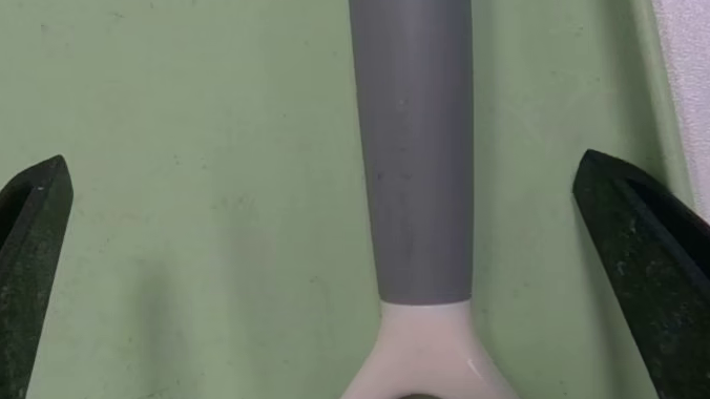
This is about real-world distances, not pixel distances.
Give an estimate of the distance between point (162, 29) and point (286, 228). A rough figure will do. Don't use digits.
six centimetres
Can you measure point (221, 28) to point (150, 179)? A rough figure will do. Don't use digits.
four centimetres
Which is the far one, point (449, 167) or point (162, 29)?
point (162, 29)
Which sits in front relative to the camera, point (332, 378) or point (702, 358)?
point (702, 358)
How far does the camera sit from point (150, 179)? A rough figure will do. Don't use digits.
sixteen centimetres
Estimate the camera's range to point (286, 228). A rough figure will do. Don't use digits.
fifteen centimetres
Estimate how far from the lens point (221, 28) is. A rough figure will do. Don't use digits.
sixteen centimetres
